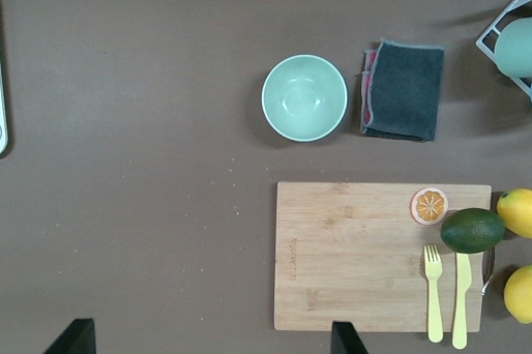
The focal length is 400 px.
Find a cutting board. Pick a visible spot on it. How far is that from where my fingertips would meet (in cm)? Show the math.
Where the fingertips would meet: pixel (217, 330), depth ≈ 16.4 cm
Cutting board: pixel (351, 256), depth ≈ 62.5 cm
Ahead = object depth - fingertip depth = 62.5 - 16.4 = 46.1 cm
Right of the fingertips ≈ 17.9 cm
Down from the fingertips ≈ 5.1 cm
Straight-line distance = √(ahead² + right² + down²) = √(46.1² + 17.9² + 5.1²) = 49.7 cm
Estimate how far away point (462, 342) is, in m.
0.630
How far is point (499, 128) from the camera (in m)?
0.615
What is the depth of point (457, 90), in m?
0.610
